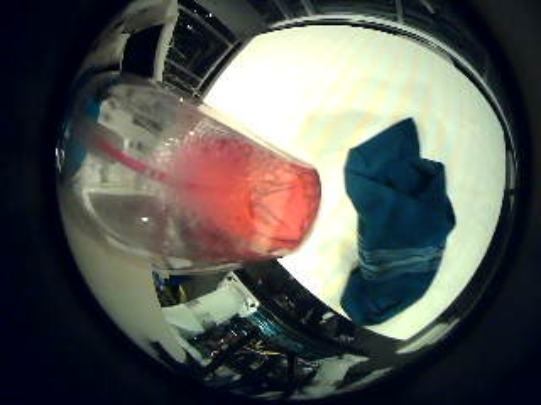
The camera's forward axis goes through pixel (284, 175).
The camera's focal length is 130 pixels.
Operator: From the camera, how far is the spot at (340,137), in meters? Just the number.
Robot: 0.312
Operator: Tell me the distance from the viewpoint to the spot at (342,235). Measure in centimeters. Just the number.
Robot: 25.8
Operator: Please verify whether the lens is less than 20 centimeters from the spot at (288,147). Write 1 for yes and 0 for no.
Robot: 0
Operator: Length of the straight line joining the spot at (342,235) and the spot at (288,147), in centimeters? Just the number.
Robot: 27.6
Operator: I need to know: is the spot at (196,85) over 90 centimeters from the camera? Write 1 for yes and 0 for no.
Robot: 1
